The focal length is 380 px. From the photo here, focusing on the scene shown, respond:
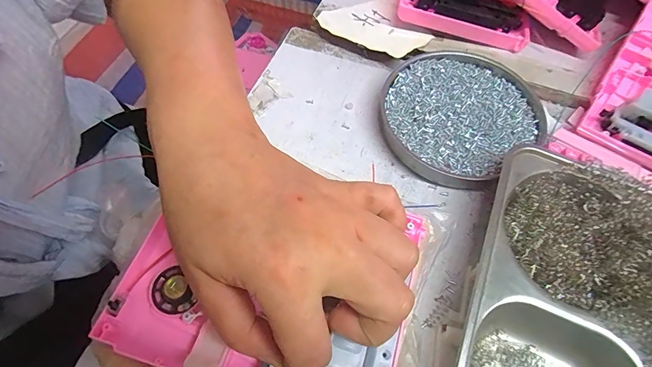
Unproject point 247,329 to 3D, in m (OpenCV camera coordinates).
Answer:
(-0.037, 0.069, 0.177)

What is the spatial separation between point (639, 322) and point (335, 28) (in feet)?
1.075

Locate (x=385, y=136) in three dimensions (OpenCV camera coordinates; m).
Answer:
(0.051, -0.040, 0.318)

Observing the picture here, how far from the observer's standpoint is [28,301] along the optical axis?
28.8cm

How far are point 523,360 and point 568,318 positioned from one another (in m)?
0.040

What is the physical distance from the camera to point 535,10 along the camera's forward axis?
34.6 centimetres

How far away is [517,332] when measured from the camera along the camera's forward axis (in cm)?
24.5

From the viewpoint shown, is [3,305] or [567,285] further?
[3,305]

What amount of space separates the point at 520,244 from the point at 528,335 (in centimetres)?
5.8

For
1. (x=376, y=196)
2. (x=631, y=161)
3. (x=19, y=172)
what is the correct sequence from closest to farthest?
(x=376, y=196)
(x=19, y=172)
(x=631, y=161)

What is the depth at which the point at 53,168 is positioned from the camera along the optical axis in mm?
259

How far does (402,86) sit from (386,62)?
0.171ft

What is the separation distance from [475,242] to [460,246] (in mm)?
13

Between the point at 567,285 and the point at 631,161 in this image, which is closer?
the point at 567,285

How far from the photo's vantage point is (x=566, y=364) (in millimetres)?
236

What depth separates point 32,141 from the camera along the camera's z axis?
227 mm

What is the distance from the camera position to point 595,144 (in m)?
0.331

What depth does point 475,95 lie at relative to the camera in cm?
34.2

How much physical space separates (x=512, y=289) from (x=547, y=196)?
7.7 cm

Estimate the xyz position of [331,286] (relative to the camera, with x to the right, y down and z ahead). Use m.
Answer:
(0.002, 0.044, 0.162)

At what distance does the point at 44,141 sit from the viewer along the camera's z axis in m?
0.240

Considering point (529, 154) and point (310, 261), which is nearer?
point (310, 261)

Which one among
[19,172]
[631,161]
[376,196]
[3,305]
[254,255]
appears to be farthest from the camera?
[631,161]
